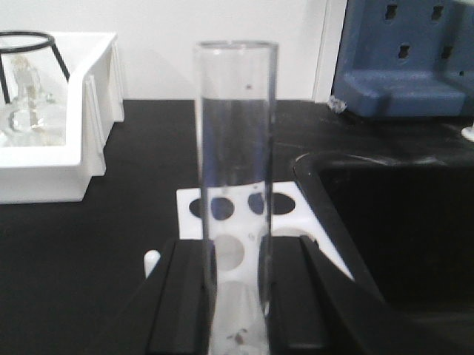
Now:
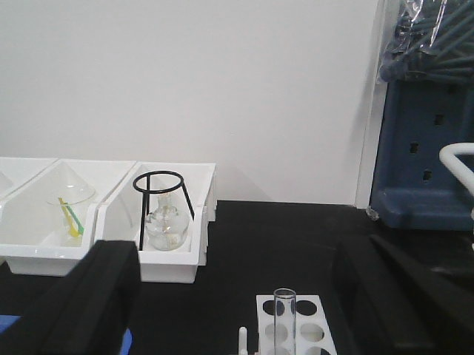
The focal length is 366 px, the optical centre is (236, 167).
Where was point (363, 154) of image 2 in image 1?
[325, 24]
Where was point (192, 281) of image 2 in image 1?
[80, 197]
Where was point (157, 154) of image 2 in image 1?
[28, 29]
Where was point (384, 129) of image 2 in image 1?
out of view
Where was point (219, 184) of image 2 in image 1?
[128, 75]
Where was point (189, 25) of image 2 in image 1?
out of view
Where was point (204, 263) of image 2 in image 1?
[100, 172]
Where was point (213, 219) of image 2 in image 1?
[119, 118]
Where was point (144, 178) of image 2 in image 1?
out of view
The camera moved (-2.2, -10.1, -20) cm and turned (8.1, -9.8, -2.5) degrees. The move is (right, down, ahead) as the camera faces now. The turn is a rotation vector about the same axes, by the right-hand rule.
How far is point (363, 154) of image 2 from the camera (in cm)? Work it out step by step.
Same point in image 1: (325, 24)
Lens distortion: small
With the camera's turn undone = (325, 24) rotated by (-8.1, 9.8, 2.5) degrees = (395, 80)
Shift in y = 80 - 154 = -74 px
Pixels from centre = 80 - 167 = -87 px
Depth = (focal length * move down - pixels from centre * move ahead) / shift = (366 * (-10.1) - (-87) * (-20)) / (-74) = (-3696.6 - 1740) / (-74) = -5436.6 / (-74) = 73.5 cm
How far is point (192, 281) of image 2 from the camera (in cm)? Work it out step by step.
Same point in image 1: (80, 197)
Lens distortion: small
With the camera's turn undone = (80, 197) rotated by (-8.1, 9.8, 2.5) degrees = (145, 242)
Shift in x = 145 - 192 = -47 px
Pixels from centre = 145 - 236 = -91 px
Depth = (focal length * move right - pixels from centre * move ahead) / shift = (366 * (-2.2) - (-91) * (-20)) / (-47) = (-805.2 - 1820) / (-47) = -2625.2 / (-47) = 55.9 cm
